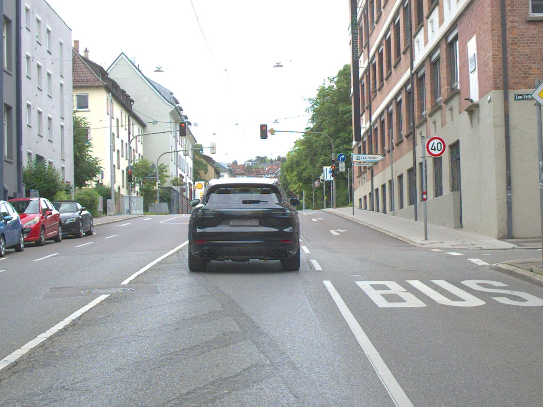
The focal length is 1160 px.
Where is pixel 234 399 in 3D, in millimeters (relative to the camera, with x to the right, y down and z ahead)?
(-266, 1410, 8427)

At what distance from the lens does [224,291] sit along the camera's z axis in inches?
662

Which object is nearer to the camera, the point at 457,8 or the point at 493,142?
the point at 493,142

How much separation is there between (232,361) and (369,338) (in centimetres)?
197

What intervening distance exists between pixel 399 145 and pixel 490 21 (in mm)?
24777

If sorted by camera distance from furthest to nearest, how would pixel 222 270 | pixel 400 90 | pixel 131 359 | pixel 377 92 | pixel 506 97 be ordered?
1. pixel 377 92
2. pixel 400 90
3. pixel 506 97
4. pixel 222 270
5. pixel 131 359

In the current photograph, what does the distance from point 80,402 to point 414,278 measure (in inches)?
437

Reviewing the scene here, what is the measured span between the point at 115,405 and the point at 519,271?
476 inches

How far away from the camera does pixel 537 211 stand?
31356 millimetres

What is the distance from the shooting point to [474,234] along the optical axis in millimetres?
33428

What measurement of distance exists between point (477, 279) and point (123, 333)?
8001 mm

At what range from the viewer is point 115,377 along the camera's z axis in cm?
930

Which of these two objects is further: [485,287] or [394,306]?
[485,287]

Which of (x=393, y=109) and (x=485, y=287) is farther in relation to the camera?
(x=393, y=109)

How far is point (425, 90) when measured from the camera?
48.0m

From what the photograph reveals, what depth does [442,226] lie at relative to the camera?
38.8 metres

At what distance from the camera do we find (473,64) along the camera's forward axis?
36.4m

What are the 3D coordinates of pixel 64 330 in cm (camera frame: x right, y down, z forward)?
(-219, 134, 1233)

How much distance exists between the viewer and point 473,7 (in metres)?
35.5

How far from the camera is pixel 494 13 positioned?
32323mm

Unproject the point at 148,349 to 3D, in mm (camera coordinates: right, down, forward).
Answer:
(-1145, 1357, 10842)

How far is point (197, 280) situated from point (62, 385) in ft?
32.4

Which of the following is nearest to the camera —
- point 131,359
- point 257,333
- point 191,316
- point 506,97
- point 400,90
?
point 131,359
